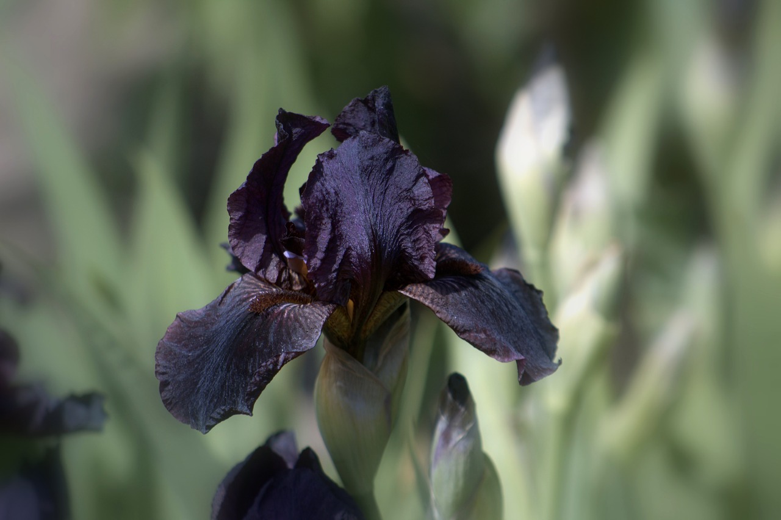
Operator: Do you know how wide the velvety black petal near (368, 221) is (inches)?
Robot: around 1.4 inches
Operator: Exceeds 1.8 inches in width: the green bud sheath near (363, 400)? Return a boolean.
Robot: false
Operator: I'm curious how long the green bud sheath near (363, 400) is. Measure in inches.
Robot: around 2.1 inches
